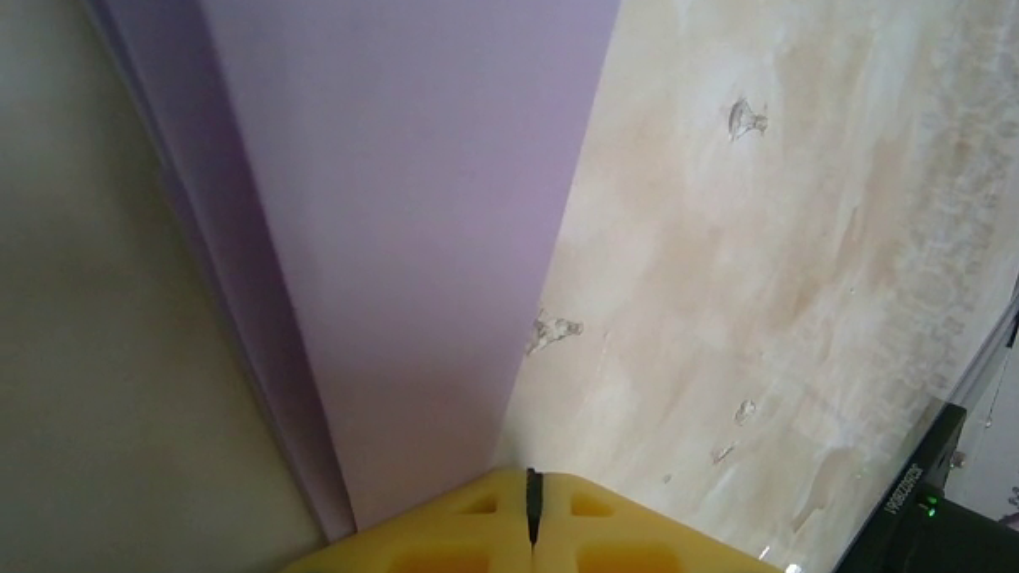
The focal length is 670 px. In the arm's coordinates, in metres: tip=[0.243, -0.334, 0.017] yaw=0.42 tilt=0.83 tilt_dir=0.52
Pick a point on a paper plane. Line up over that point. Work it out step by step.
Paper plane: at (405, 160)
Spot straight below the gripper: (516, 497)
Offset right in the picture ~ -0.018 m
Offset up in the picture ~ 0.053 m
Picture right, in the arm's axes = (cos(yaw), sin(yaw)) = (cos(0.42), sin(0.42)) = (0.913, 0.408)
Picture up, in the arm's axes = (-sin(yaw), cos(yaw)) = (-0.408, 0.913)
Move = offset right * picture right + offset up * picture up = -0.018 * (0.913, 0.408) + 0.053 * (-0.408, 0.913) = (-0.038, 0.041) m
Target = tip + move = (0.243, -0.334) + (-0.038, 0.041) = (0.205, -0.293) m
Length of the move = sqrt((-0.038)**2 + 0.041**2) = 0.056 m
Lined up before the move (within 0.02 m)? 0.056 >= 0.02, so no
